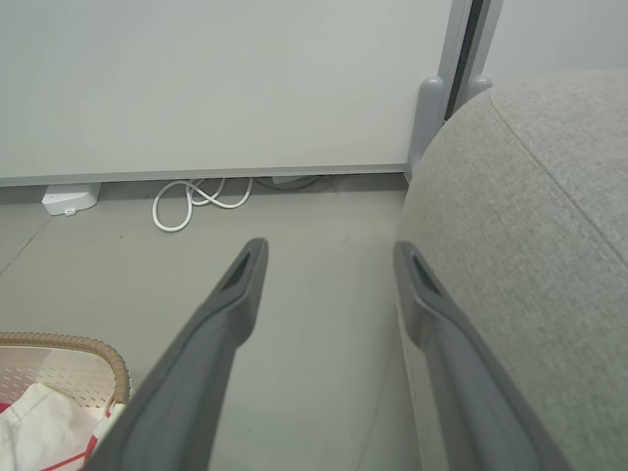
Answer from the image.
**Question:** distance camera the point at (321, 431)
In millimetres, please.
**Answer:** 374

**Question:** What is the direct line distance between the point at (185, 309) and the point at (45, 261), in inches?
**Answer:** 11.9

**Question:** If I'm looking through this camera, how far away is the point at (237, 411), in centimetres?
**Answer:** 39.6

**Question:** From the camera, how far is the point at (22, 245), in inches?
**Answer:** 24.2

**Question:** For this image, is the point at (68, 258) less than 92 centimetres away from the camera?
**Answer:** yes

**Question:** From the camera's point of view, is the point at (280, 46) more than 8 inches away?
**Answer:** yes

